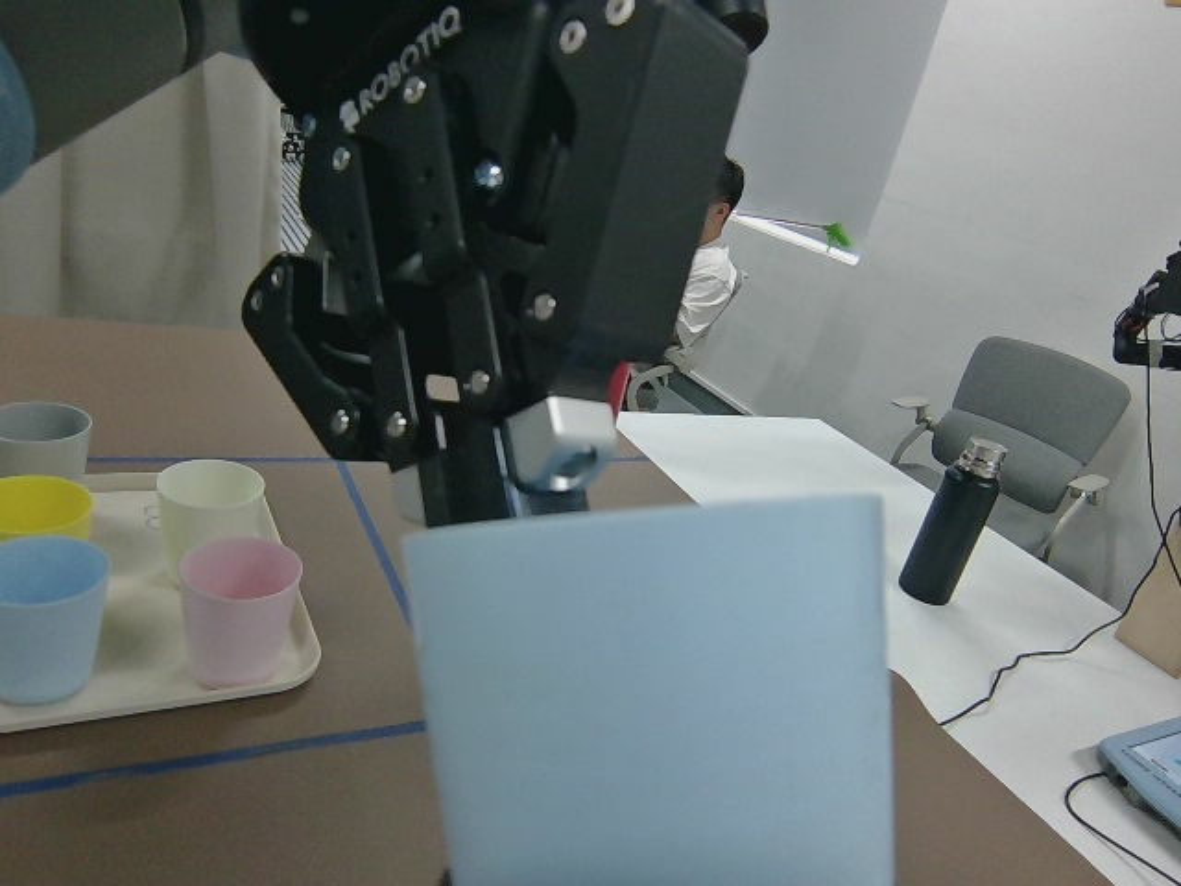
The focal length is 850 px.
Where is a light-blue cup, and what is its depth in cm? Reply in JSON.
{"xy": [56, 576], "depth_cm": 54.3}
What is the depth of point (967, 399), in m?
2.59
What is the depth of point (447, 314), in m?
0.17
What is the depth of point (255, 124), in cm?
156.4
